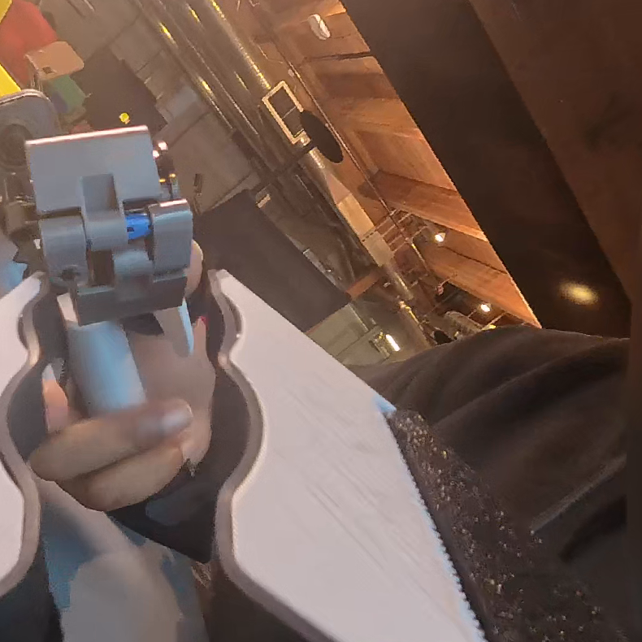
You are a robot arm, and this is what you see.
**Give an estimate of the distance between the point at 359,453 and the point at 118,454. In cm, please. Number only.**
16.5

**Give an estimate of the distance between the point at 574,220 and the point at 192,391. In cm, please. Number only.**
497.1

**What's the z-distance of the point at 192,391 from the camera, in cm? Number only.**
27.5

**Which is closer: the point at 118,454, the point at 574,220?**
point at 118,454

